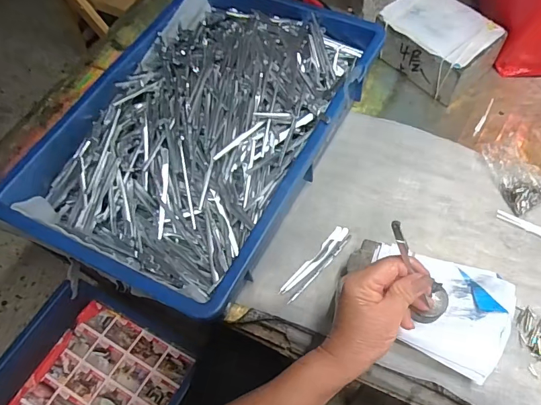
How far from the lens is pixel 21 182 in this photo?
1.514ft

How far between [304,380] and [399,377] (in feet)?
0.442

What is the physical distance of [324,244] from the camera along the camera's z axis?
1.519 ft

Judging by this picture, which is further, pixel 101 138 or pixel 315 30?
pixel 315 30

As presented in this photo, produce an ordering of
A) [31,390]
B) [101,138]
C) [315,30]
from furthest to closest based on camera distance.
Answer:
1. [31,390]
2. [315,30]
3. [101,138]

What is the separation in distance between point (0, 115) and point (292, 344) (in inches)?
50.67

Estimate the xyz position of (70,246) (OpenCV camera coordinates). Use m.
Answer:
(-0.203, 0.049, 0.437)

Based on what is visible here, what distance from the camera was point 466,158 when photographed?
1.616ft

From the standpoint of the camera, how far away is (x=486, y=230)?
44.8cm

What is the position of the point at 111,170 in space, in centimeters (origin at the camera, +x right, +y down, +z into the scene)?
(-16.8, -3.1, 46.6)

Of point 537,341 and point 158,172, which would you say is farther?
point 158,172

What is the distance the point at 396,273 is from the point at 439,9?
0.401 meters

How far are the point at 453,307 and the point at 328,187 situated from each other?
0.674ft

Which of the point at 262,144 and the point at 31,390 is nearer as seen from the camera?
the point at 262,144

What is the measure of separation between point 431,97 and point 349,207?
0.211 m

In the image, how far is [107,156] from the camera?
0.469 m

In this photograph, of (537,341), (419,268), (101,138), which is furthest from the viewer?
(101,138)

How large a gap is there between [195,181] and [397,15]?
34.4 cm

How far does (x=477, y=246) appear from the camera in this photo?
43.9cm

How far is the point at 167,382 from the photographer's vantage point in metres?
0.656

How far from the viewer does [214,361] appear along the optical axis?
51.6 centimetres

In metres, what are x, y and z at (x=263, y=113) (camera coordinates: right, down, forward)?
(-0.005, -0.096, 0.473)

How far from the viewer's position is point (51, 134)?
49.0 centimetres
